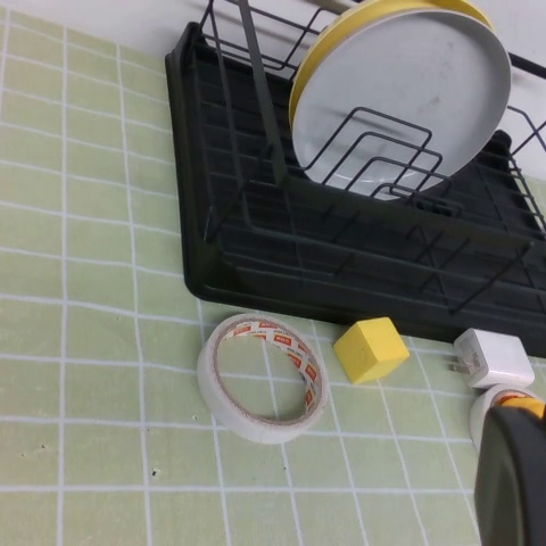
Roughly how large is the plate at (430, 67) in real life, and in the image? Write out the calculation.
Real size: about 19.4 cm
Opposite edges: (306, 171), (495, 36)
Apparent size = sqrt((495 - 306)^2 + (171 - 36)^2) = 232 px
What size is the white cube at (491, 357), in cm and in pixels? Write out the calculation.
Real size: about 6.1 cm
Opposite edges: (459, 358), (527, 356)
Apparent size = sqrt((527 - 459)^2 + (358 - 356)^2) = 68 px
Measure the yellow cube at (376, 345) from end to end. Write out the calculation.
Real size: about 4.9 cm
Opposite edges: (341, 363), (398, 335)
Apparent size = sqrt((398 - 341)^2 + (363 - 335)^2) = 64 px
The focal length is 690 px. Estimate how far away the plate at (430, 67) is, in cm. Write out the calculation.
Distance from the camera = focal length * real size / apparent size = 690 * 19.4 / 232 = 57.7 cm
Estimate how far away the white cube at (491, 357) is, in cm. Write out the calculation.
Distance from the camera = focal length * real size / apparent size = 690 * 6.1 / 68 = 61.9 cm
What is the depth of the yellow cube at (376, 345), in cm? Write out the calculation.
Distance from the camera = focal length * real size / apparent size = 690 * 4.9 / 64 = 52.8 cm
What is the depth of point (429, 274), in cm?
62.6
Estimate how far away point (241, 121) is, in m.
0.653
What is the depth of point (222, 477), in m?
0.434
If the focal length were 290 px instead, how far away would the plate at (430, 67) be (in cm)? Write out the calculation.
Distance from the camera = focal length * real size / apparent size = 290 * 19.4 / 232 = 24.2 cm
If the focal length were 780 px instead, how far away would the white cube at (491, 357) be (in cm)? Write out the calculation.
Distance from the camera = focal length * real size / apparent size = 780 * 6.1 / 68 = 70.0 cm
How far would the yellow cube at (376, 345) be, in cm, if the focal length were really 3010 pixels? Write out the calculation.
Distance from the camera = focal length * real size / apparent size = 3010 * 4.9 / 64 = 230.5 cm
